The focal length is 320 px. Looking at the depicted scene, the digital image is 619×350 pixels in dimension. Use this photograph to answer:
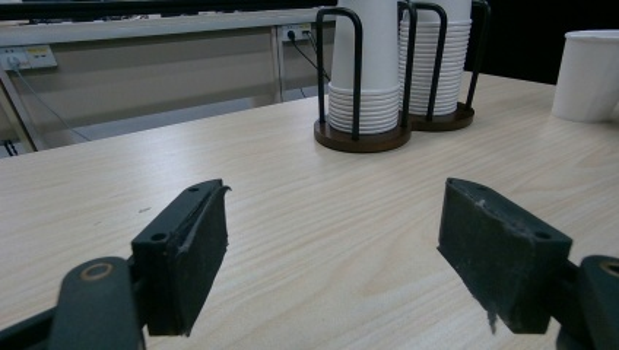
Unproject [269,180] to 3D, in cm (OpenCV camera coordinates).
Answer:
(-3.5, 0.4, 27.6)

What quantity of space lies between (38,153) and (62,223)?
17.8cm

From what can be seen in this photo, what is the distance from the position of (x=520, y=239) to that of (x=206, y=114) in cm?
173.5

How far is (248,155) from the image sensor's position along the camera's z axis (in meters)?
0.321

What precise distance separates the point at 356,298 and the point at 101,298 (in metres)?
0.131

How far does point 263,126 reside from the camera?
0.398 m

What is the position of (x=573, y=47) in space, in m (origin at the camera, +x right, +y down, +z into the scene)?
(0.291, -0.142, 0.348)

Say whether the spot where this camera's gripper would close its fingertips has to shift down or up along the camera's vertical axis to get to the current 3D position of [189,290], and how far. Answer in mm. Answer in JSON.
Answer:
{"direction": "down", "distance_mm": 19}

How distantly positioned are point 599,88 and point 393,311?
36.9 centimetres

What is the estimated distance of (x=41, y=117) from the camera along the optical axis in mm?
1321

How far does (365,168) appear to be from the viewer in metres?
0.288

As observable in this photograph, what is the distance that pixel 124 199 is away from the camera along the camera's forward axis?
0.847 feet

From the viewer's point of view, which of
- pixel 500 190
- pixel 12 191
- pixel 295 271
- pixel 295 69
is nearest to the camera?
pixel 295 271

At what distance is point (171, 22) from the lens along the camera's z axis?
141.3 cm

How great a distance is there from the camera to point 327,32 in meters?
1.776

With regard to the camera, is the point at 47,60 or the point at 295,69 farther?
the point at 295,69

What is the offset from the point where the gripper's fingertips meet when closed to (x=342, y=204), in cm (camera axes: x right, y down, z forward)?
(1.5, 1.5, 12.5)

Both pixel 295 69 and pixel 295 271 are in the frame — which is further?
pixel 295 69

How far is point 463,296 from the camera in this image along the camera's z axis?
0.161 metres

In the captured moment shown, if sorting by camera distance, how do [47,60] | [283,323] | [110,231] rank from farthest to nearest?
[47,60], [110,231], [283,323]

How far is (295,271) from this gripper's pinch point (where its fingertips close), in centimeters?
8.5

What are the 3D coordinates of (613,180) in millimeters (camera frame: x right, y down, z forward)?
(245, 4, 254)

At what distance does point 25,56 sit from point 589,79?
1676 mm

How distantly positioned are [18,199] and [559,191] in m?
0.438

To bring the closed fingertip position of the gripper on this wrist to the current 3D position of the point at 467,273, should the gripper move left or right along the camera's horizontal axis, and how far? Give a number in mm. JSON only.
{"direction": "right", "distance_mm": 34}

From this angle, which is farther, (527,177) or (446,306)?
(527,177)

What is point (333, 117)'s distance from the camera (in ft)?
1.109
